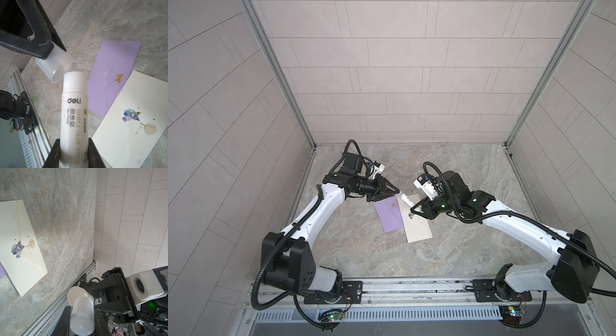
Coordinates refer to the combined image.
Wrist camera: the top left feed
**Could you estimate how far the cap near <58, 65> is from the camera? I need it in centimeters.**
about 7.8 cm

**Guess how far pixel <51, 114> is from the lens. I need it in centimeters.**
about 34.7 cm

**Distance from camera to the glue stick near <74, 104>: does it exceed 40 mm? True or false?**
true

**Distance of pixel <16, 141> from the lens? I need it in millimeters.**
about 370 mm

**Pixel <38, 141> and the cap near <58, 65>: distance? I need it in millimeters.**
about 366 mm

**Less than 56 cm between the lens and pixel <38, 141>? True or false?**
true

